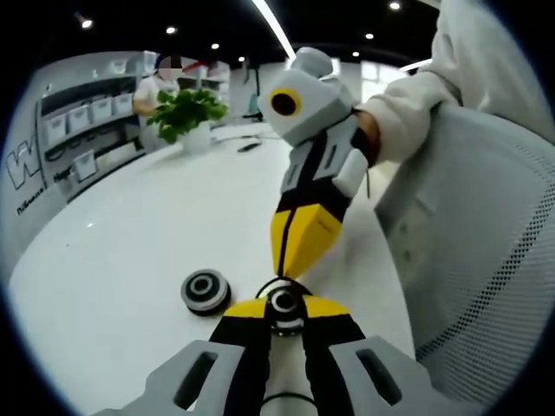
Prompt: is the spot at pixel (293, 133) further away than 3 inches from cam
Response: yes

Prompt: In this image, is the small metal wheel at (285, 302) over 2.5 inches away from the camera?
Response: yes

Prompt: Compute the depth of the spot at pixel (362, 217) in camera coordinates. In inches, please. Roughly is fine.
Response: 9 inches

Prompt: the spot at pixel (395, 131) further than 4 inches from cam
Response: yes

Prompt: Is distance camera to the spot at pixel (271, 236) smaller than 10 inches?
Response: yes

